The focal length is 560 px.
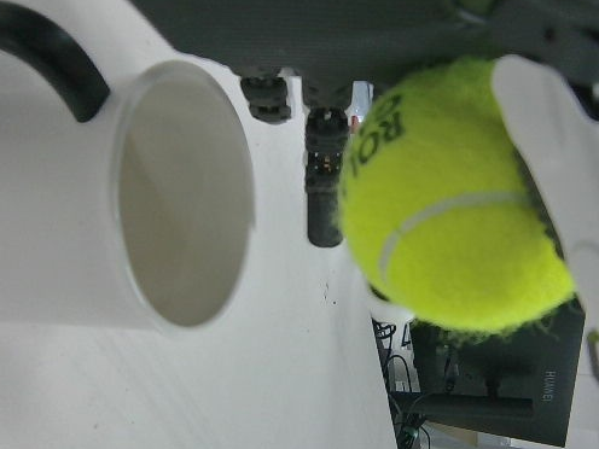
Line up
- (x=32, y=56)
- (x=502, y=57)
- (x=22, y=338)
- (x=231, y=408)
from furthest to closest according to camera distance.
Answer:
(x=231, y=408)
(x=22, y=338)
(x=32, y=56)
(x=502, y=57)

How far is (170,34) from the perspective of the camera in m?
0.097

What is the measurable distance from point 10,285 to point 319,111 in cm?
11.9

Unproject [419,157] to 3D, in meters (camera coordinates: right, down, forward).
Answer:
(0.023, -0.013, 0.107)

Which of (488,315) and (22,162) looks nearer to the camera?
(488,315)

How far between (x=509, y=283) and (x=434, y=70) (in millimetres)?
44

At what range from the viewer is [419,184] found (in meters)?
0.108

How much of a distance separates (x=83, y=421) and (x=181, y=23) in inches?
10.09

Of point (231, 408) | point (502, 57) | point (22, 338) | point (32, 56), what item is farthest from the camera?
point (231, 408)

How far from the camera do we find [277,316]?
0.529m

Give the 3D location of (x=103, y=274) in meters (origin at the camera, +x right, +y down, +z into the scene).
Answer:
(-0.062, 0.016, 0.180)

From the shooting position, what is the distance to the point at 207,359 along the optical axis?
1.339ft

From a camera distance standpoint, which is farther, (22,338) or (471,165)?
(22,338)

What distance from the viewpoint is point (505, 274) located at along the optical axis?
107 mm

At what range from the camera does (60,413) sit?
27.6 centimetres

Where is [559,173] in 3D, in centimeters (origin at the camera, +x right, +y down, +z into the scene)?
(3.9, -0.8, 8.2)

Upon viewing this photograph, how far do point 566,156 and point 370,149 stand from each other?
43 millimetres

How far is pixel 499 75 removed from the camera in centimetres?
8.4

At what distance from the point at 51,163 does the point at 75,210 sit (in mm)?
17

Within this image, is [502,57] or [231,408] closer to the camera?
[502,57]

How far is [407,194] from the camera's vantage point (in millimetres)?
109

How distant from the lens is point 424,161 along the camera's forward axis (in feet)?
0.349
